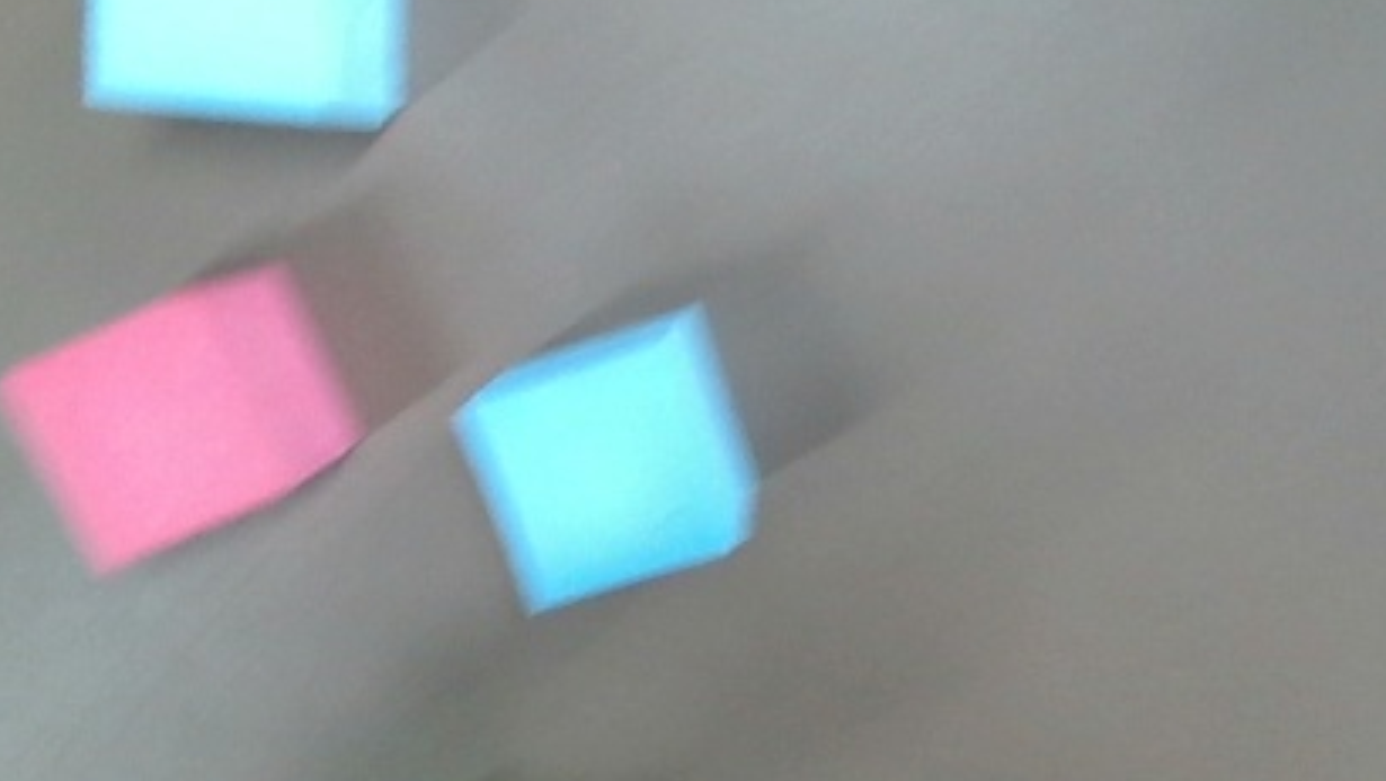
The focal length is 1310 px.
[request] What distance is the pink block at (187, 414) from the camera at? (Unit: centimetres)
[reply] about 34.9 cm
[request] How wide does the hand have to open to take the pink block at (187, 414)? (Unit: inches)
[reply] about 2.3 in
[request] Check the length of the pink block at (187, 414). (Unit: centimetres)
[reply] about 8.6 cm
